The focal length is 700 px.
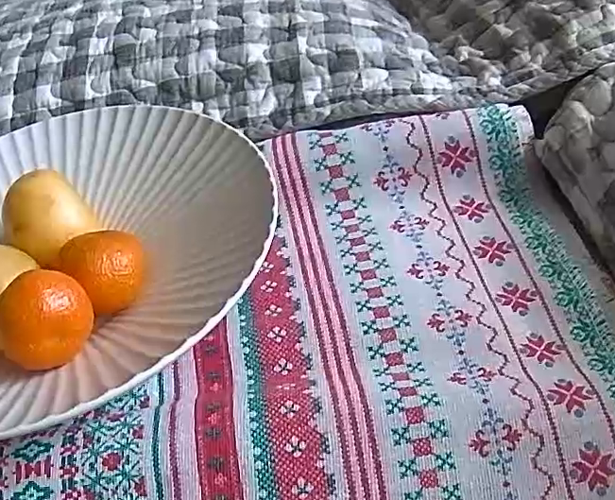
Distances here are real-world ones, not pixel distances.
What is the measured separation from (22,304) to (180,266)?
0.228ft

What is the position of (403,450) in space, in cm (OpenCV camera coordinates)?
(3.3, 6.3, 22.2)

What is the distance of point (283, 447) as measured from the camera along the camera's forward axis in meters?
0.225

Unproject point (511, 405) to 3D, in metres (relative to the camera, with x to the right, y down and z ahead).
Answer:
(0.070, 0.049, 0.229)

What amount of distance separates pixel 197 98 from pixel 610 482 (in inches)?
10.59

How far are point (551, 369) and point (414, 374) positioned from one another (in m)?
0.052

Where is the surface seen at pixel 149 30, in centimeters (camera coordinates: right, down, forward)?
(-8.6, -13.2, 39.5)

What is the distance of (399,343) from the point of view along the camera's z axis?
0.261 metres

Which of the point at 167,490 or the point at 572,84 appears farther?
the point at 572,84

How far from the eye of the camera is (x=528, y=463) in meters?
0.215

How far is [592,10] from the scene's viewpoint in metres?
0.338

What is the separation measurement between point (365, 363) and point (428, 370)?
0.94 inches

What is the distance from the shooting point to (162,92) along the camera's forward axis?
0.370 metres

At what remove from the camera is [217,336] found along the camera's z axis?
0.275m

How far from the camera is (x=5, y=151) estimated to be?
34.9 cm

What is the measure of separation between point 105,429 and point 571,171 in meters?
0.228

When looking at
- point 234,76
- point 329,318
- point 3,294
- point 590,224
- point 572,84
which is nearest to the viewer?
point 3,294

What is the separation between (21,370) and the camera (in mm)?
254

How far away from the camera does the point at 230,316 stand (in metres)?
0.282

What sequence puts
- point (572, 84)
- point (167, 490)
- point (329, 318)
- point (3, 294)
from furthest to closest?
point (572, 84)
point (329, 318)
point (3, 294)
point (167, 490)

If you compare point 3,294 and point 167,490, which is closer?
point 167,490

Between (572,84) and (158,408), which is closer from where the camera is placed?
(158,408)

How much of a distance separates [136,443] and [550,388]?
14.6 cm
